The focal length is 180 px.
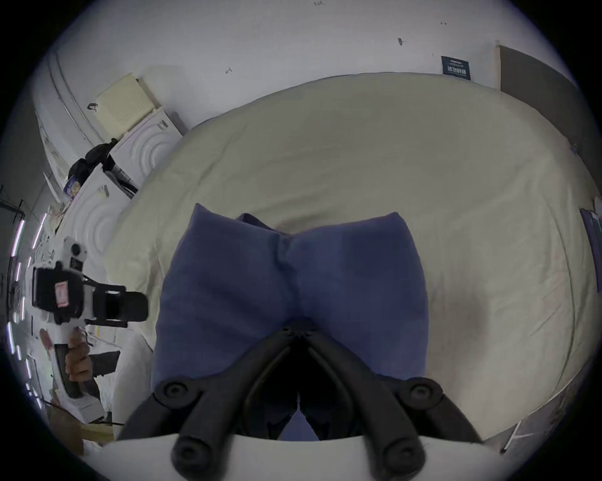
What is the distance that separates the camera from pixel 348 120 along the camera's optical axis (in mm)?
268

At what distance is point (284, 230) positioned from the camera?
0.184 meters

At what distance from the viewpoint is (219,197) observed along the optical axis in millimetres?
264

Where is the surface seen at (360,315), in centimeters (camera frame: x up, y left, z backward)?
(-4.2, -3.3, -9.1)

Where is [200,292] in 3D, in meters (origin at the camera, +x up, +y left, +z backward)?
(-0.034, 0.065, -0.101)

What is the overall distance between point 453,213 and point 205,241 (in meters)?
0.219

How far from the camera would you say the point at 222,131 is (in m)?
0.526

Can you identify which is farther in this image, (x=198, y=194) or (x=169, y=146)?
(x=169, y=146)

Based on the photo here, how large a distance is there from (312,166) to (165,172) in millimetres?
691

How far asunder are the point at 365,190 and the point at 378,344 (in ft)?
0.485

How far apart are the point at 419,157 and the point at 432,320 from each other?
0.612 ft

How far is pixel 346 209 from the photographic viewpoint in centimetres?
17.1

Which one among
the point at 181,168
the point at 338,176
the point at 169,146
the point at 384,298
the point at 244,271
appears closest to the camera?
the point at 384,298

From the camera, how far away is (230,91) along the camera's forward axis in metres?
0.822

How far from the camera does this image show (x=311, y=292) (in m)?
0.109

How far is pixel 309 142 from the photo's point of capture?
0.259 meters

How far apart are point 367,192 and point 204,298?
0.174 meters

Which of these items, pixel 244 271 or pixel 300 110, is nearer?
pixel 244 271

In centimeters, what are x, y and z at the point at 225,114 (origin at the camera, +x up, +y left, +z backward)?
(75.0, 44.8, -82.3)

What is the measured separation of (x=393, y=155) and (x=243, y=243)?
203mm

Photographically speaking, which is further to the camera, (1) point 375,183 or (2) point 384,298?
(1) point 375,183

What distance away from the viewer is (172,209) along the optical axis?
12.60 inches

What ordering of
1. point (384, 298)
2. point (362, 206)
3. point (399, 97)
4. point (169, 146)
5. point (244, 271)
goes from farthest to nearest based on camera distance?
point (169, 146) > point (399, 97) > point (362, 206) > point (244, 271) > point (384, 298)
